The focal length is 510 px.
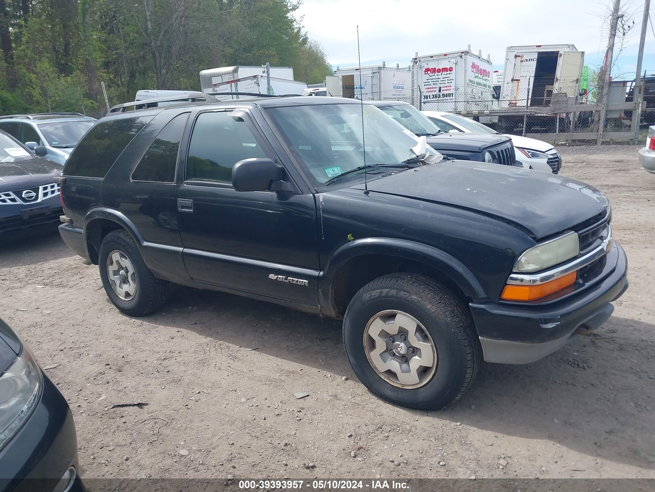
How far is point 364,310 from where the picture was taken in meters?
3.11

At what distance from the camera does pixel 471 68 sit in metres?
20.1

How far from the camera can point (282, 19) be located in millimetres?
44438

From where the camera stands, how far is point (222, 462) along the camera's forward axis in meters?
2.76

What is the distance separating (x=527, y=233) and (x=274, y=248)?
166 centimetres

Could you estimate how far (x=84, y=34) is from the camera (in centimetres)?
2641

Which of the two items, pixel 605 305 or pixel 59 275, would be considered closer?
pixel 605 305

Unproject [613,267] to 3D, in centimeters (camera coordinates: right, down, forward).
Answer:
(180, 13, 318)

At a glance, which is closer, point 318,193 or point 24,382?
point 24,382

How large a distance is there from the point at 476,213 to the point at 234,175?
4.96 ft

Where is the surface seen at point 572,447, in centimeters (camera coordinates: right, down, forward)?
(131, 107, 271)

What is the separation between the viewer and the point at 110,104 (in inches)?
1164

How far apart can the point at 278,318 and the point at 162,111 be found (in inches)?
81.4

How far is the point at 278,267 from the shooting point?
354 cm

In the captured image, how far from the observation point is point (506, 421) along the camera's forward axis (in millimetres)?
2963

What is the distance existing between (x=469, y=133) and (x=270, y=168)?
22.2 feet

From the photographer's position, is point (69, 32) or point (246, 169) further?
point (69, 32)

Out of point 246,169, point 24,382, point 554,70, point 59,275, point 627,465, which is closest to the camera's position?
point 24,382

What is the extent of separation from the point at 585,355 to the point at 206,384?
2.69m

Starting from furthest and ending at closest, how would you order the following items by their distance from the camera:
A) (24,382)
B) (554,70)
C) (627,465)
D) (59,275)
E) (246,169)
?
(554,70)
(59,275)
(246,169)
(627,465)
(24,382)

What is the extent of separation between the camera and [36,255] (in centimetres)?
724

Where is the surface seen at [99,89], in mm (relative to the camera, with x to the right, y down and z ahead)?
(-12398, -8508, 27562)

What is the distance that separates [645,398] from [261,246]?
2623mm
